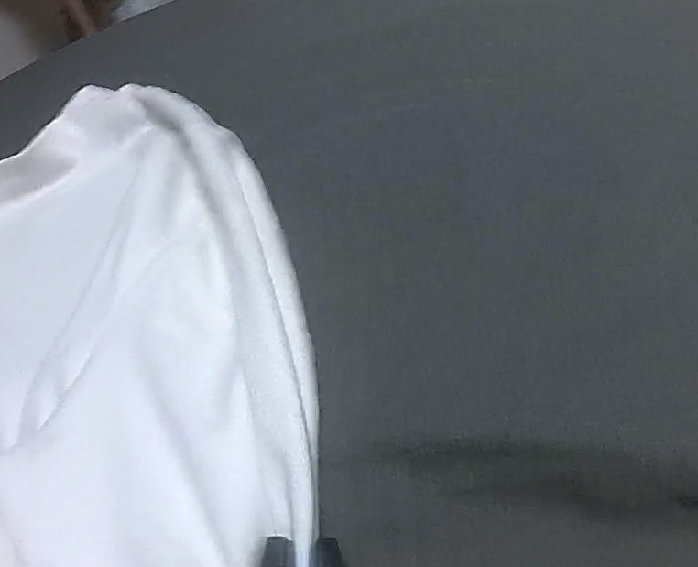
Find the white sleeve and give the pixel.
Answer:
(284, 347)

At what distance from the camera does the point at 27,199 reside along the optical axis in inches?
9.41

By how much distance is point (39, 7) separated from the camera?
4.908ft

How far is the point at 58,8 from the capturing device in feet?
4.880

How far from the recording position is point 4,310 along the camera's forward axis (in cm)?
19.9
